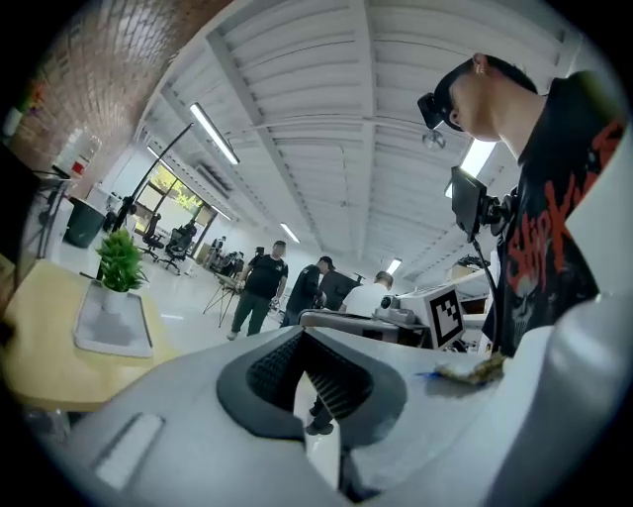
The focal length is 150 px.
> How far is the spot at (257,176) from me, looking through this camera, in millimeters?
2983 mm.
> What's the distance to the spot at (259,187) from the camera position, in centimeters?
Somewhere near 341.0 cm.
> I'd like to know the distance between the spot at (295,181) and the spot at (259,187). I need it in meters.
I'd say 1.242 m.
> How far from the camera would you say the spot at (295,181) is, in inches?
That's 107.4 in.
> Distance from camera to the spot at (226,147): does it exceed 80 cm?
yes
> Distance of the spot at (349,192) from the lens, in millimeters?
Maybe 2461 mm.
